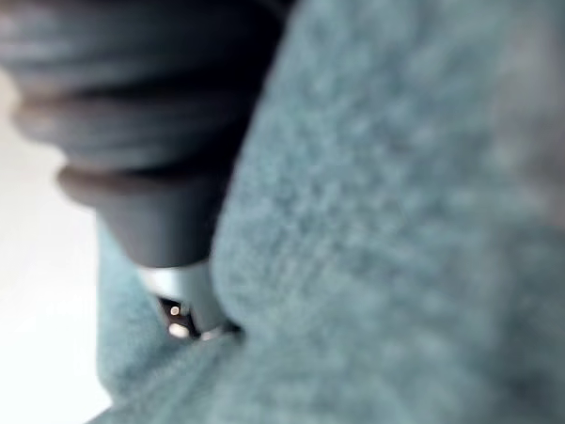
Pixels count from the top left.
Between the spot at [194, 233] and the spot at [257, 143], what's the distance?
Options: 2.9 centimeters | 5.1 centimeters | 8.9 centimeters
2.9 centimeters
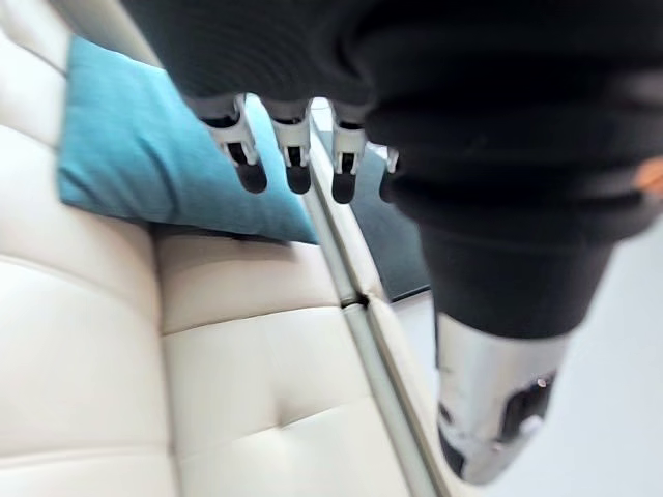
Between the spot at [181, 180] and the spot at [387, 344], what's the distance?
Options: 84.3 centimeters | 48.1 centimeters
48.1 centimeters
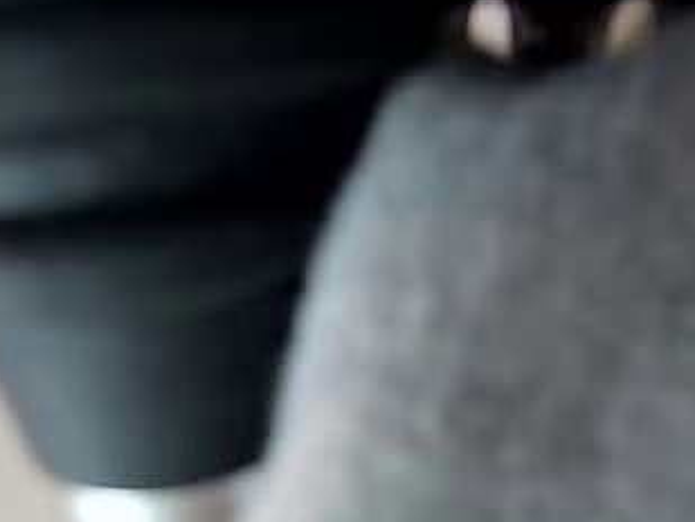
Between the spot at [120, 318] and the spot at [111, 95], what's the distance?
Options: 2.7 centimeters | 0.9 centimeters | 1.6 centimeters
2.7 centimeters
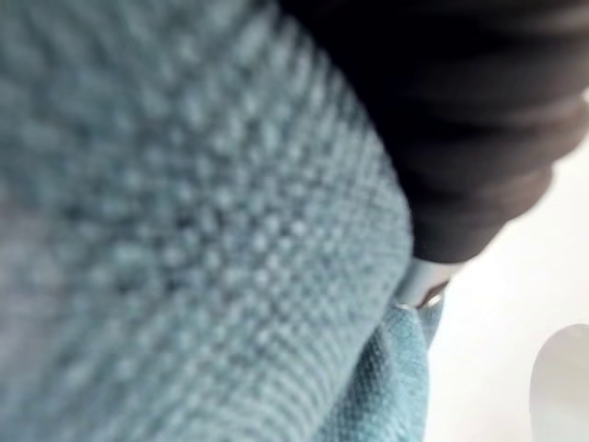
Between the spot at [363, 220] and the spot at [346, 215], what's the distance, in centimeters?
1.1 centimeters
